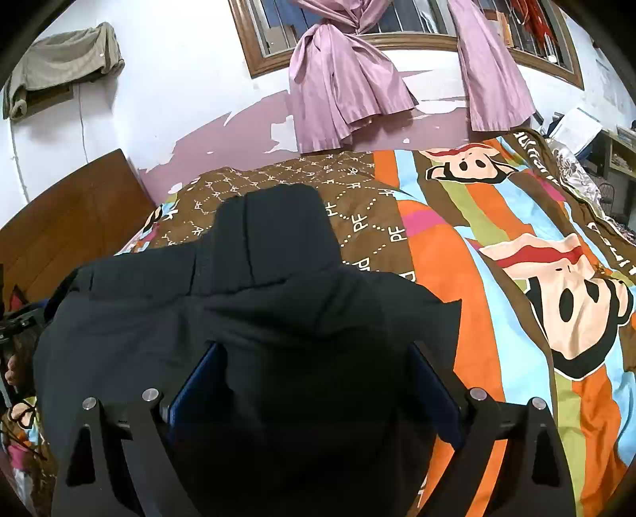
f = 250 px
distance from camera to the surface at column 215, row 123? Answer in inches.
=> approx. 35.6 inches
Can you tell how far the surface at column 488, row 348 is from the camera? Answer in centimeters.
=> approx. 16.5 centimeters
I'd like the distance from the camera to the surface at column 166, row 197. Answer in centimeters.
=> approx. 118.9 centimeters
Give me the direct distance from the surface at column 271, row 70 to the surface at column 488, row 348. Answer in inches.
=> approx. 44.1 inches
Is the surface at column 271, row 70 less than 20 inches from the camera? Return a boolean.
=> false
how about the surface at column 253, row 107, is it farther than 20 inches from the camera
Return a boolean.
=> true
